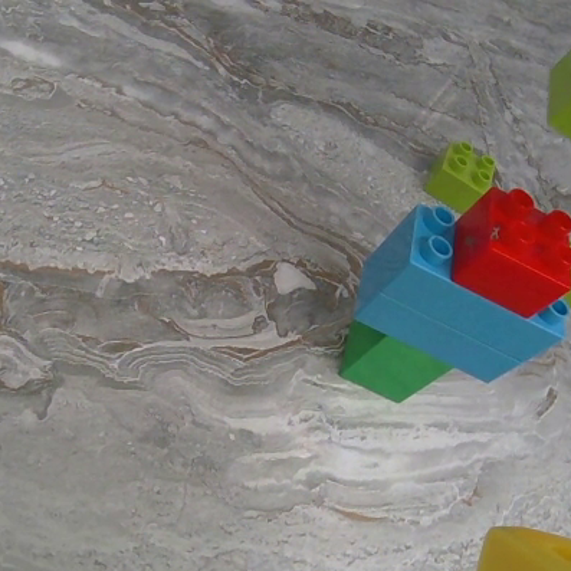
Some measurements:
Q1. Seen from the camera, does the lime brick at x=462, y=176 have to move closer or farther to get over to the blue block at x=391, y=317?
A1. Closer.

Q2. Is the end effector's horizontal position to the left of the lime brick at x=462, y=176? Answer yes or no.
A2. Yes.

Q3. Would a straight-line move of 300 mm from the gripper's fingertips be too short to reach the green brick at x=384, y=366? Answer yes or no.
A3. No.

Q4. To get to the green brick at x=384, y=366, what vertical direction in the photo does the lime brick at x=462, y=176 need to move in?
A4. Down.

Q5. Would you say the claw sits to the right of the blue block at x=391, y=317? Answer yes or no.
A5. No.

Q6. Considering only the image's vertical axis, to reach the blue block at x=391, y=317, which way does the lime brick at x=462, y=176 need to move?
A6. Down.

